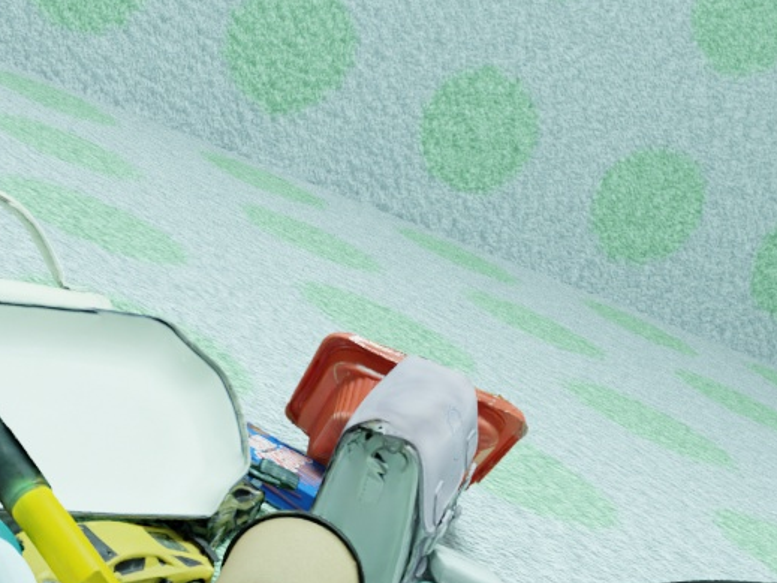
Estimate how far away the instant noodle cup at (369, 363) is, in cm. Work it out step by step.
Endpoints: (299, 380), (494, 467)
Physical size ≈ 18.2 cm
Size in pixels = √((494 − 299)² + (467 − 380)²) = 214 px
Focal length ≈ 1370 px
Depth = focal length × physical size / size in pixels = 1370 × 18.2 / 214 = 116.5 cm
